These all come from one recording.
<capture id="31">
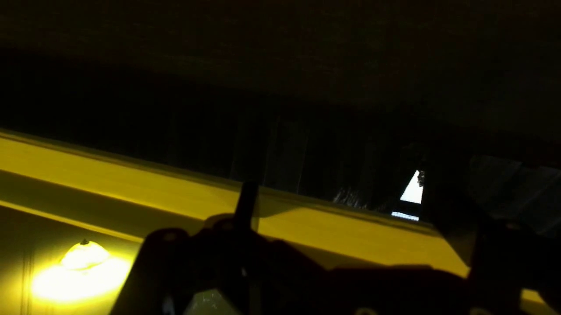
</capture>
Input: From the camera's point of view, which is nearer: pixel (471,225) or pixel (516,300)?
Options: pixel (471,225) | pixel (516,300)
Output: pixel (516,300)
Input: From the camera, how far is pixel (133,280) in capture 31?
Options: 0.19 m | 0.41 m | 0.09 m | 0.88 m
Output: 0.09 m
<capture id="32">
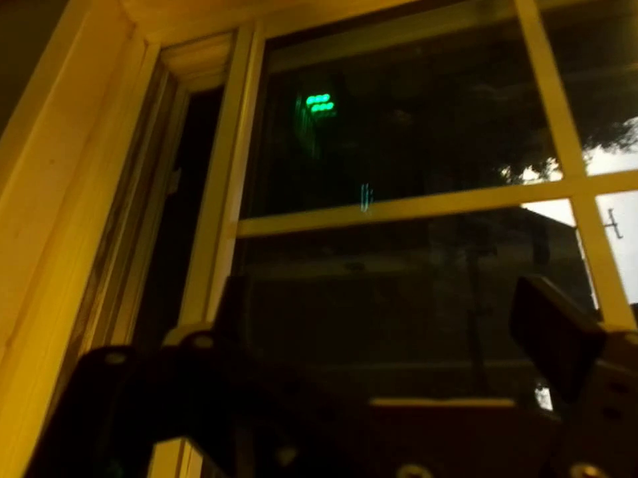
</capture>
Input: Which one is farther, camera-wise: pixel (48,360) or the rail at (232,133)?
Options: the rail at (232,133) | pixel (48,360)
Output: the rail at (232,133)
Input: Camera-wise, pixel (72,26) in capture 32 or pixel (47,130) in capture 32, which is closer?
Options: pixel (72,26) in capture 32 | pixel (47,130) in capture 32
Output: pixel (47,130) in capture 32
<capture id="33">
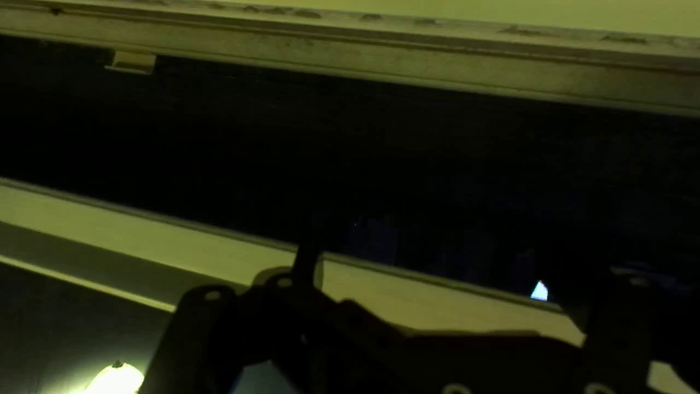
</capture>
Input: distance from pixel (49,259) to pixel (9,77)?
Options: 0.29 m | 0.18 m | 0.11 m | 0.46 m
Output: 0.18 m
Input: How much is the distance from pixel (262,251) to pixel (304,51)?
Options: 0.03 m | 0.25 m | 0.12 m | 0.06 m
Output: 0.12 m
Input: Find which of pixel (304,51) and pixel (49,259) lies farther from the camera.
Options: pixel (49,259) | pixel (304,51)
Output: pixel (304,51)
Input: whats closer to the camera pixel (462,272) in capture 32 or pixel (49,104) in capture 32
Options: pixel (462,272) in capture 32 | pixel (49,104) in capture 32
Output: pixel (462,272) in capture 32
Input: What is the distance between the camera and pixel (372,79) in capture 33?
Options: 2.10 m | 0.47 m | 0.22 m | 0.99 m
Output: 0.22 m
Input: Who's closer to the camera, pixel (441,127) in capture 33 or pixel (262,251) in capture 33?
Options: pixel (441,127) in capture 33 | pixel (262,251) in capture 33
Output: pixel (262,251) in capture 33
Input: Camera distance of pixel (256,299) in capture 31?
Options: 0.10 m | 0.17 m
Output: 0.10 m
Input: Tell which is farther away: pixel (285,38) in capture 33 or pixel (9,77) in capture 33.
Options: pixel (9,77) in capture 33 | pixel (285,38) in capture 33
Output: pixel (9,77) in capture 33
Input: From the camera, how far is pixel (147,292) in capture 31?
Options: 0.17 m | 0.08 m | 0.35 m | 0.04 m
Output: 0.08 m
